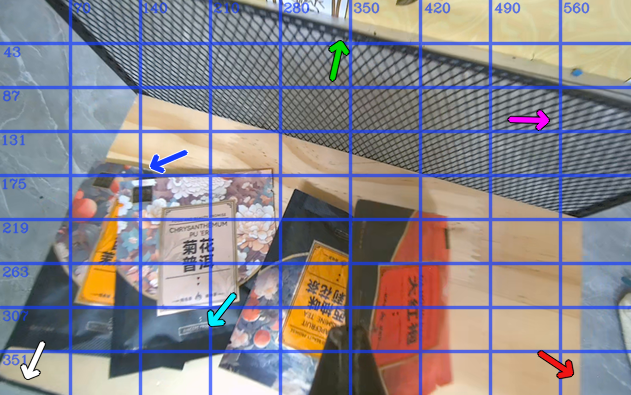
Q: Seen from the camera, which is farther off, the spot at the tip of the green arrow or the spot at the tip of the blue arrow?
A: spot at the tip of the blue arrow
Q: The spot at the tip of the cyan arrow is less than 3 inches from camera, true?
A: No.
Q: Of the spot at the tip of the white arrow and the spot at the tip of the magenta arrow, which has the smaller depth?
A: spot at the tip of the magenta arrow
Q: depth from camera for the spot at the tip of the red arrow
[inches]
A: 5.7
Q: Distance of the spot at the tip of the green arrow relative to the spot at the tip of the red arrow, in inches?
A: 7.7
